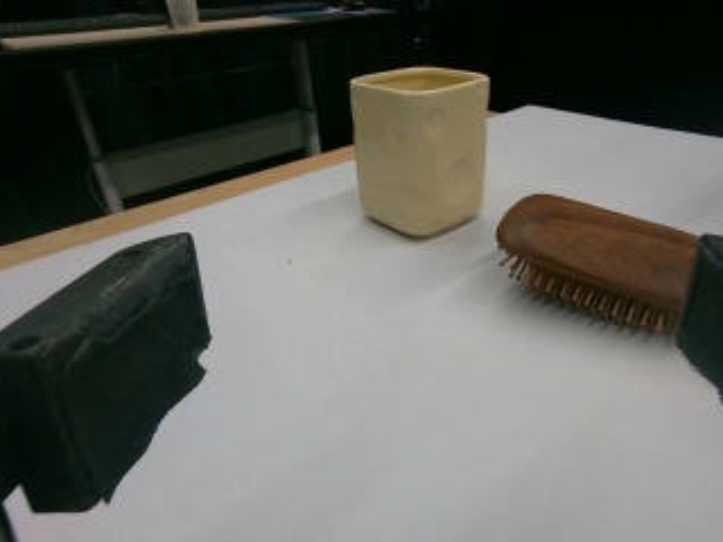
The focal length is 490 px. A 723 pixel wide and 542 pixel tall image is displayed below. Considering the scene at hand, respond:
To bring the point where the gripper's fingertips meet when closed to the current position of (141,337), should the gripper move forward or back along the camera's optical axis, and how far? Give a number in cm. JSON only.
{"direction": "back", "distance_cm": 3.3}

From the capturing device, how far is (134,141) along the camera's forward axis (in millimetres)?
1717

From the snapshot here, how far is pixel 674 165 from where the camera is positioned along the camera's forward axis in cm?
46.7

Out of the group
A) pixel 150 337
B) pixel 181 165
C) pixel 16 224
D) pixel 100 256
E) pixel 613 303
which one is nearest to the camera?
pixel 150 337

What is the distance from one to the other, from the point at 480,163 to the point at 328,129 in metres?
1.790

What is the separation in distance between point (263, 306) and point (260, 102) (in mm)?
1757

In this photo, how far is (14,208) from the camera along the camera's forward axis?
58.89 inches

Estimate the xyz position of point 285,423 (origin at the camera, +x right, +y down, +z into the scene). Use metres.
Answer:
(-0.034, 0.071, 0.232)

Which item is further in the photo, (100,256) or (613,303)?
(100,256)

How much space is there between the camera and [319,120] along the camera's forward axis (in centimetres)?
200.7

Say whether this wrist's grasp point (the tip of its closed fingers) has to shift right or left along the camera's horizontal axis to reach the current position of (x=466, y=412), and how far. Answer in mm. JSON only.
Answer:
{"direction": "right", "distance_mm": 35}

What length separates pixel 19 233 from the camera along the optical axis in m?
1.527

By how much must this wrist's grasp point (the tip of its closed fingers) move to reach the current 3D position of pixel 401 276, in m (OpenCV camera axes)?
(0.012, 0.008, 0.227)

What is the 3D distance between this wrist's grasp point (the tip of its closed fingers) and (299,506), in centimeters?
13.6

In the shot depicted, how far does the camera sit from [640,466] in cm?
19.2

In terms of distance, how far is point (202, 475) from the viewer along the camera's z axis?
0.211 m

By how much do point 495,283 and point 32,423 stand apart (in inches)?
11.34

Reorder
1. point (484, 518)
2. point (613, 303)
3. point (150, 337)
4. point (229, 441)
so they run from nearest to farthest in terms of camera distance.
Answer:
point (150, 337) → point (484, 518) → point (229, 441) → point (613, 303)

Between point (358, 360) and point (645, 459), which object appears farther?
point (358, 360)

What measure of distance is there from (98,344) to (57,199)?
175.0cm

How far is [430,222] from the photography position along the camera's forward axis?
361 mm

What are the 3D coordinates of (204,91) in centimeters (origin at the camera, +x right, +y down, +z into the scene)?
(-55.3, -64.1, 180.4)

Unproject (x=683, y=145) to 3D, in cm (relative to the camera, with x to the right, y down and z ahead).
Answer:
(36.3, -14.2, 51.8)

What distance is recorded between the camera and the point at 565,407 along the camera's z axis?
0.223 metres

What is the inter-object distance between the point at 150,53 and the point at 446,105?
0.914 m

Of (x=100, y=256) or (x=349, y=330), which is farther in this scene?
(x=100, y=256)

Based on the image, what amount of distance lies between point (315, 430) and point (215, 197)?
0.358 meters
